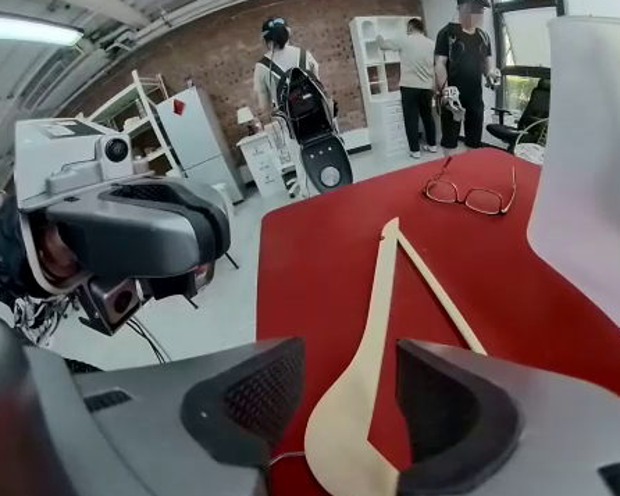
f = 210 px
(1) Please tell me the depth of point column 252, row 129 as seen from the camera. A rough figure will do.
Solution: I'd estimate 2.6m.
(2) Compute the depth of point column 392, row 159 in camera coordinates. A rough figure will do.
Solution: 2.6m or so.
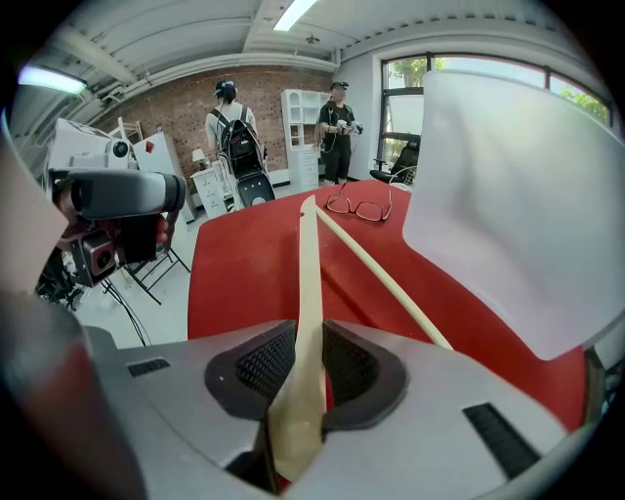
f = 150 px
(3) Please tell me the depth of point column 361, row 118 as seen from the camera. A rough figure will do.
Solution: I'd estimate 2.3m.
(4) Compute the depth of point column 415, row 219 in camera coordinates. A rough figure will do.
Solution: 0.2m or so.
